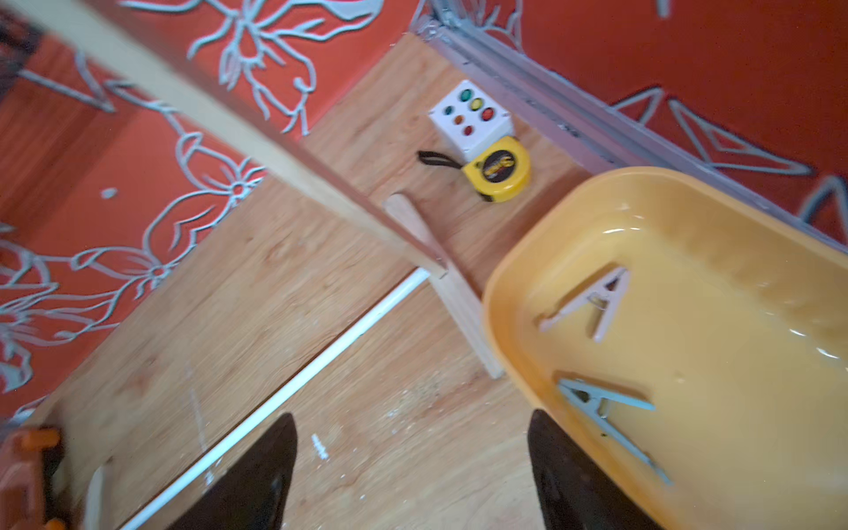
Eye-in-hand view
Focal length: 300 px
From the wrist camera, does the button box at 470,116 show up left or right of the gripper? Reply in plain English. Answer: Compared with the jaws, the button box at 470,116 is off to the right.
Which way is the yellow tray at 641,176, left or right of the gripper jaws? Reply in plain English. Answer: The yellow tray at 641,176 is positioned to the gripper's right.
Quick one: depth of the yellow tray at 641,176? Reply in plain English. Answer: Seen from the camera, the yellow tray at 641,176 lies at a depth of 0.200 m.
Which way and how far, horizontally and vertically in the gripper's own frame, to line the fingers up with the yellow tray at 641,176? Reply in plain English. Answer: In gripper coordinates, pointing the fingers straight at the yellow tray at 641,176 calls for a shift of 0.152 m right and 0.045 m up.
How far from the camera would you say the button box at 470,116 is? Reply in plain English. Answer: From where the picture was taken, the button box at 470,116 is about 0.320 m away.
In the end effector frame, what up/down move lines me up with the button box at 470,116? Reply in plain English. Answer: Looking through the wrist camera, the vertical separation between the gripper's forward line and the button box at 470,116 is 0.073 m up.
